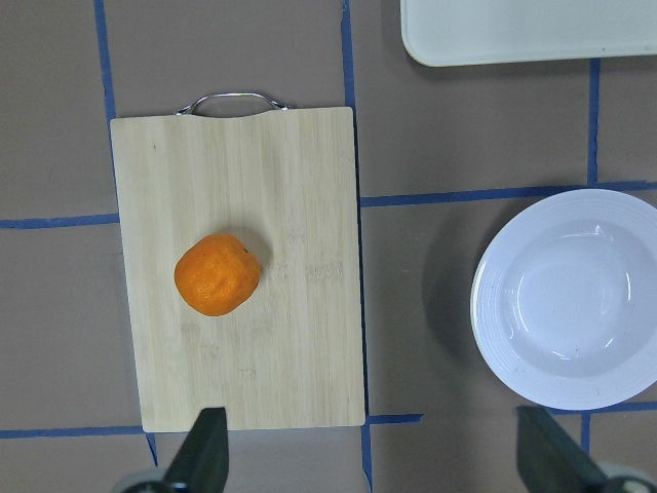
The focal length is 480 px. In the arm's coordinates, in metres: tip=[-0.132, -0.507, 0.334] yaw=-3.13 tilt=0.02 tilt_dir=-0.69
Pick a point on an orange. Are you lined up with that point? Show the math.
Orange: at (218, 272)
Where the gripper would land: (350, 272)
Error right in the picture ≈ -0.117 m
Error up in the picture ≈ 0.012 m
Picture right, in the arm's axes = (cos(yaw), sin(yaw)) = (cos(-3.13), sin(-3.13)) = (-1.000, -0.012)
Picture up, in the arm's axes = (-sin(yaw), cos(yaw)) = (0.012, -1.000)
Move = error right × picture right + error up × picture up = -0.117 × (-1.000, -0.012) + 0.012 × (0.012, -1.000) = (0.117, -0.011) m
New position = tip + move = (-0.132, -0.507) + (0.117, -0.011) = (-0.015, -0.518) m
Length of the move = √(0.117² + (-0.011)²) = 0.118 m
Lined up (within 0.02 m)? 0.118 ≥ 0.02, so no
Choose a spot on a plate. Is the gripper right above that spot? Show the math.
Plate: at (565, 302)
Where the gripper would land: (350, 272)
Error right in the picture ≈ 0.225 m
Error up in the picture ≈ -0.040 m
Picture right, in the arm's axes = (cos(yaw), sin(yaw)) = (cos(-3.13), sin(-3.13)) = (-1.000, -0.012)
Picture up, in the arm's axes = (-sin(yaw), cos(yaw)) = (0.012, -1.000)
Move = error right × picture right + error up × picture up = 0.225 × (-1.000, -0.012) + (-0.040) × (0.012, -1.000) = (-0.225, 0.037) m
New position = tip + move = (-0.132, -0.507) + (-0.225, 0.037) = (-0.357, -0.470) m
Length of the move = √((-0.225)² + 0.037²) = 0.228 m
Lined up (within 0.02 m)? 0.228 ≥ 0.02, so no
